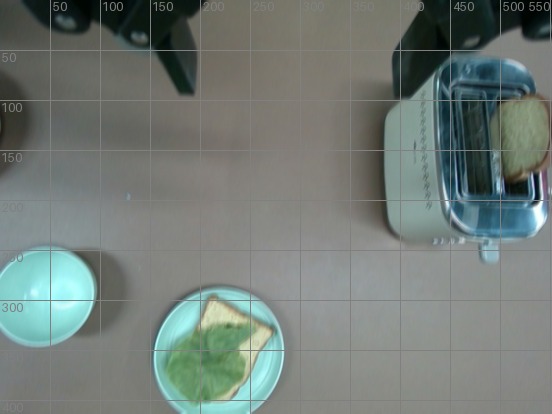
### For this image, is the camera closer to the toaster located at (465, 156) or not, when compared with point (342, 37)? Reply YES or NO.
YES.

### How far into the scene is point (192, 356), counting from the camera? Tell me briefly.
Around 0.501 meters.

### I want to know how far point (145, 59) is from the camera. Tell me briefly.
Close to 0.579 meters.

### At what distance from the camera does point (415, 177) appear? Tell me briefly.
0.480 meters.

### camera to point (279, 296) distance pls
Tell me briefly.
Around 0.554 meters.

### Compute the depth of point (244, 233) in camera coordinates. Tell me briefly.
Close to 0.561 meters.

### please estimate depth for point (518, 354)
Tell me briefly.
Looks like 0.586 meters.

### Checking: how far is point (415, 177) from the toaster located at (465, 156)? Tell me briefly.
Close to 0.070 meters.

